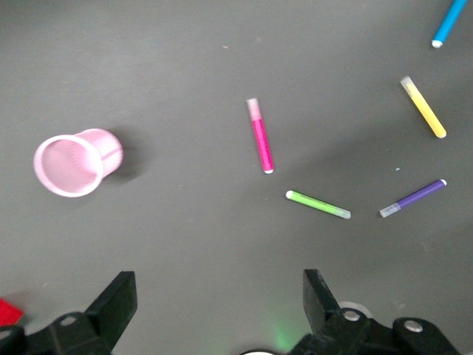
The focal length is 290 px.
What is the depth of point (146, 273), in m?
0.571
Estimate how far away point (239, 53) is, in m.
0.459
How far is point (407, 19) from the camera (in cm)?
45.8
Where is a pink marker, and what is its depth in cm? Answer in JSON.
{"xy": [259, 134], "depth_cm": 49.2}
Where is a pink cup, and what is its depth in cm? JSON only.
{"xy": [75, 162], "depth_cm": 48.2}
